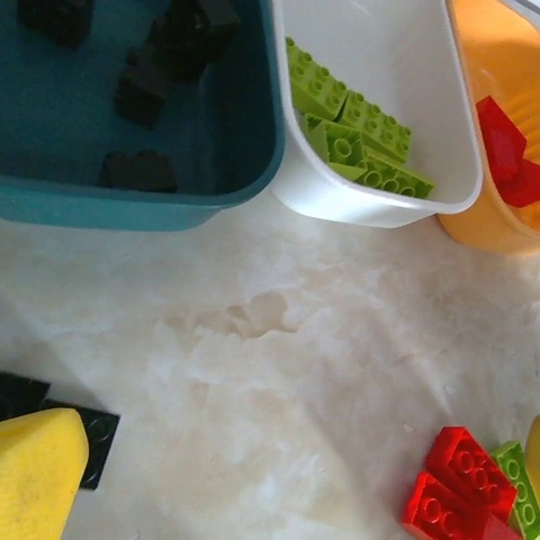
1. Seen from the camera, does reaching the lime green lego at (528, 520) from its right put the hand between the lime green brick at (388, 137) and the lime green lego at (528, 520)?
No.
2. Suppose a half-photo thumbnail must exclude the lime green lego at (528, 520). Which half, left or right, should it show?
Left.
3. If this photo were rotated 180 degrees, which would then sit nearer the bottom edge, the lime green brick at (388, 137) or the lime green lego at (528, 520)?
The lime green brick.
